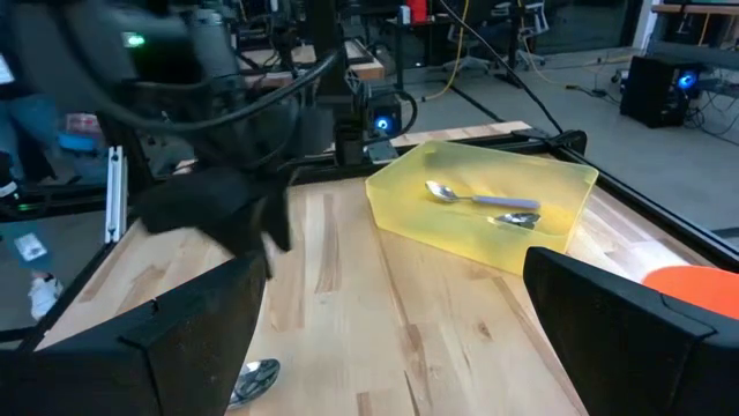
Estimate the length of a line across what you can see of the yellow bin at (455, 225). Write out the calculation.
True size ≈ 27.7 cm
Opposite edges: (366, 182), (575, 224)
Size in the image = √((575 - 366)² + (224 - 182)²) = 213 px
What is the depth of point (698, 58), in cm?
280.0
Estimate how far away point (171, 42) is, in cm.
21.9
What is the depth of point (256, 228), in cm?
27.1
